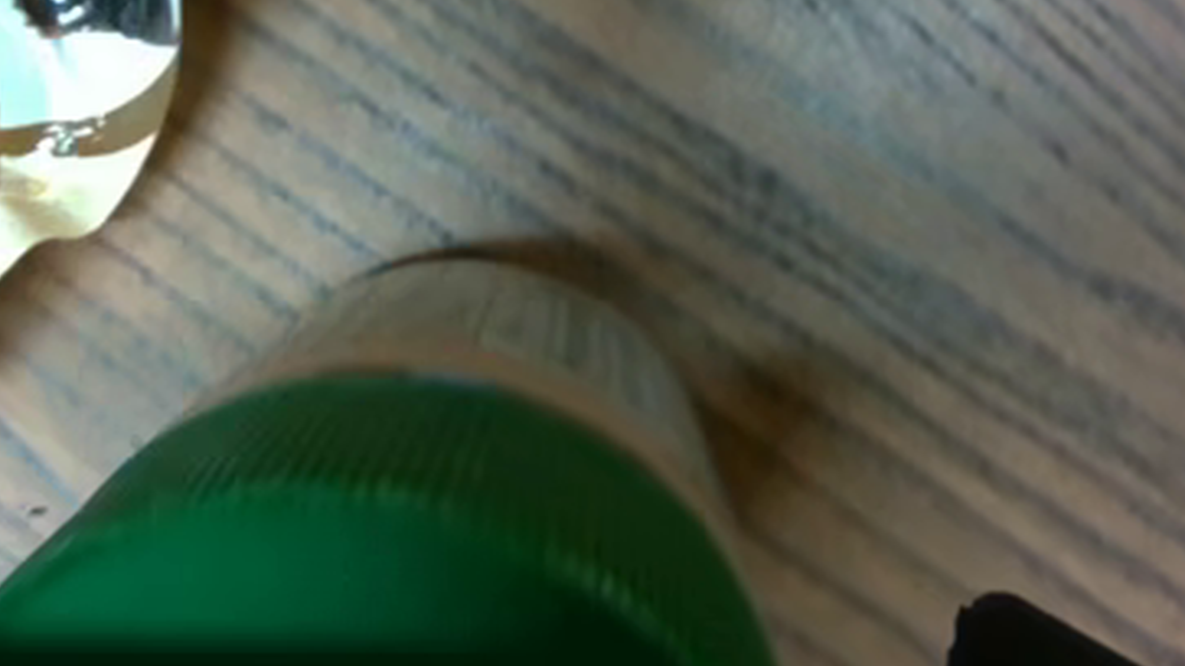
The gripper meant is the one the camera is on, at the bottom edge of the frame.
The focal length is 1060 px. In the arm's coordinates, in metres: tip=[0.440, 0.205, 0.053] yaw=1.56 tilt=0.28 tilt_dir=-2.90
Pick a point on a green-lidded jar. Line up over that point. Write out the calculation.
Green-lidded jar: pixel (377, 631)
Spot straight below the gripper: (484, 645)
Gap right in the image ≈ -0.005 m
Gap up in the image ≈ 0.016 m
Image right, in the arm's axes = (cos(yaw), sin(yaw)) = (cos(1.56), sin(1.56)) = (0.011, 1.000)
Image up, in the arm's axes = (-sin(yaw), cos(yaw)) = (-1.000, 0.011)
Move = gap right · image right + gap up · image up = -0.005 · (0.011, 1.000) + 0.016 · (-1.000, 0.011) = (-0.016, -0.005) m
Target = tip + move = (0.440, 0.205) + (-0.016, -0.005) = (0.424, 0.200) m
Length of the move = √((-0.016)² + (-0.005)²) = 0.017 m
Lined up before moving (within 0.02 m)? 0.017 < 0.02, so yes
